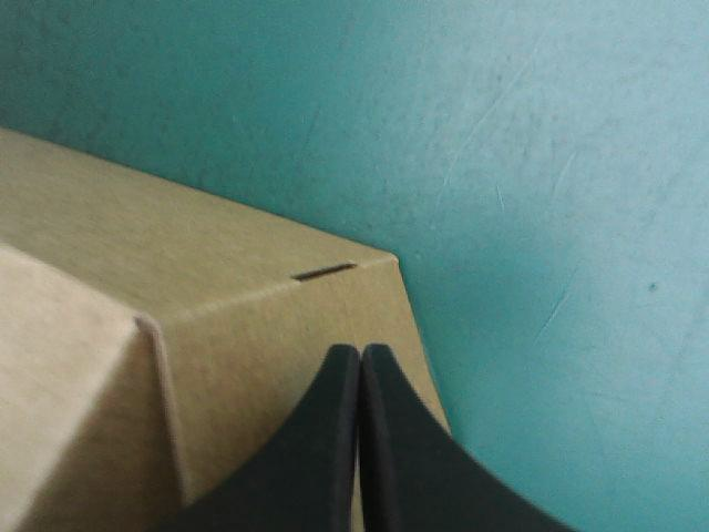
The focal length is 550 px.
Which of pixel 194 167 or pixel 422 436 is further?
pixel 194 167

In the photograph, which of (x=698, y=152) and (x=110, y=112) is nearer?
(x=698, y=152)

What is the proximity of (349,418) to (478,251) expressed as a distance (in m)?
0.177

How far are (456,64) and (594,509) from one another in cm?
20.9

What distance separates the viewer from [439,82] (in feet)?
0.842

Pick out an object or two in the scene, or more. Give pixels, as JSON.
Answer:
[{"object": "cover", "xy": [321, 344]}, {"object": "wall", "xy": [223, 321]}]

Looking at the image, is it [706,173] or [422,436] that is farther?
[706,173]

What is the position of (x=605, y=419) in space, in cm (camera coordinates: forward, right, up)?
(24.2, 11.1, -7.9)

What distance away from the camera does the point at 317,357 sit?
0.143 m

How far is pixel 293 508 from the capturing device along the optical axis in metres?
0.063

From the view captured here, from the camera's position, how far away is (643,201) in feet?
0.773

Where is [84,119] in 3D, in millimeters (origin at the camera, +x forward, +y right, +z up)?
(306, -148, 67)

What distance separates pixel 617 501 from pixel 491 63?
0.202 m

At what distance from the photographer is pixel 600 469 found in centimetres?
24.4

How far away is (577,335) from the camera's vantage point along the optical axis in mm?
245

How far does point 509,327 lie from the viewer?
0.252 m

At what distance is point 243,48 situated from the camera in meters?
0.281

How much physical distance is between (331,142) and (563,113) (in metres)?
0.107
